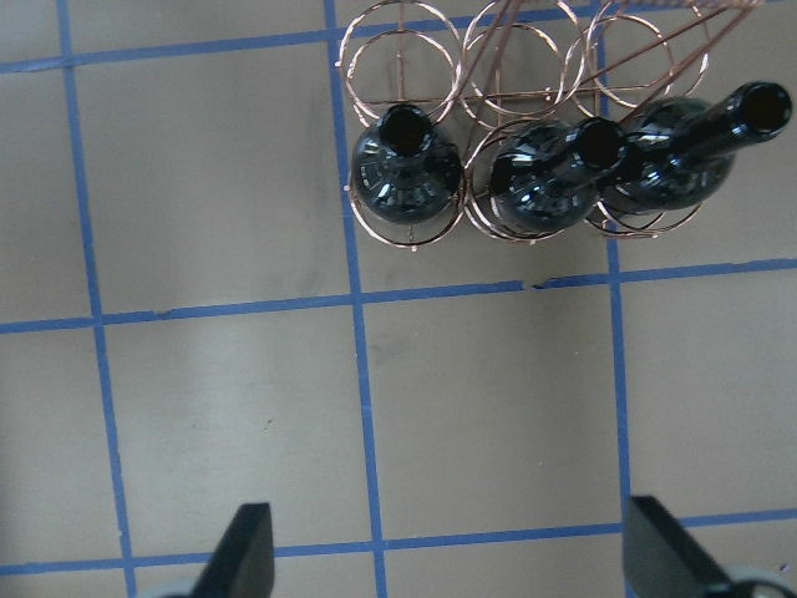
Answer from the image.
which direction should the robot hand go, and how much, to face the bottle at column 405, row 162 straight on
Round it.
1 centimetre left and 11 centimetres up to line up with the bottle at column 405, row 162.
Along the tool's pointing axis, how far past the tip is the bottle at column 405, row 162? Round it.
13 centimetres or so.
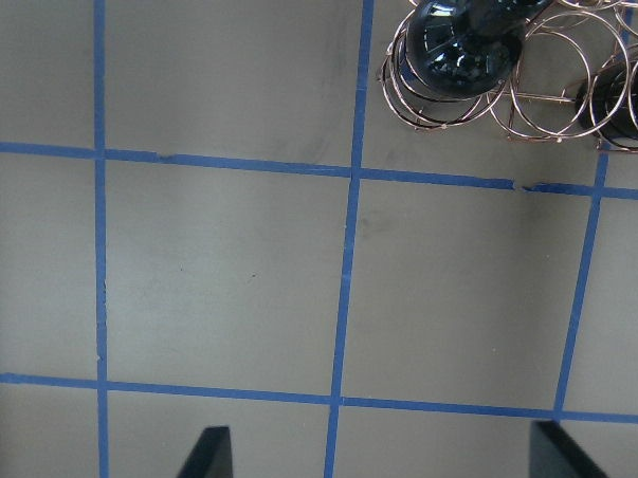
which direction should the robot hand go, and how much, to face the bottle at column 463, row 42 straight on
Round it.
6 centimetres right and 17 centimetres up to line up with the bottle at column 463, row 42.
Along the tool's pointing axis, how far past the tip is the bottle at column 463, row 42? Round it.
13 centimetres or so.
